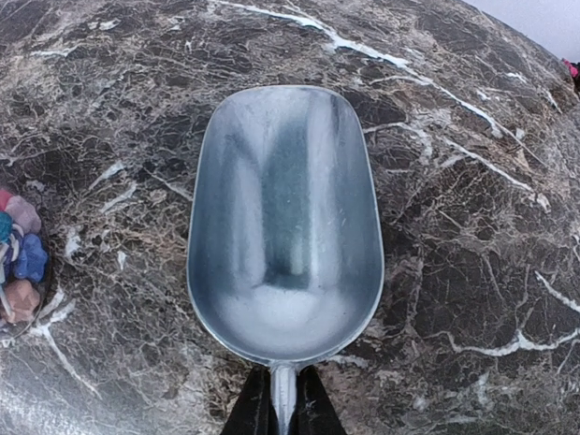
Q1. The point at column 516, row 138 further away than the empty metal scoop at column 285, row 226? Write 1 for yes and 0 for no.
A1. 1

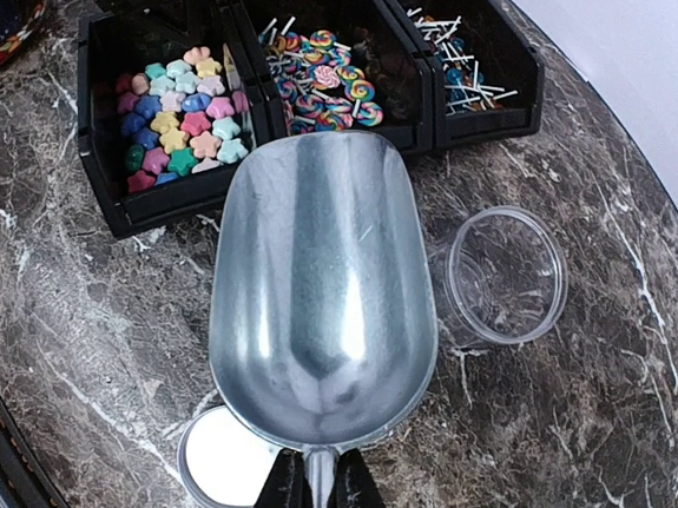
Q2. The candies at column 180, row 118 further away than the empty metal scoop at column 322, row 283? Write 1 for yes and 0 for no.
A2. 1

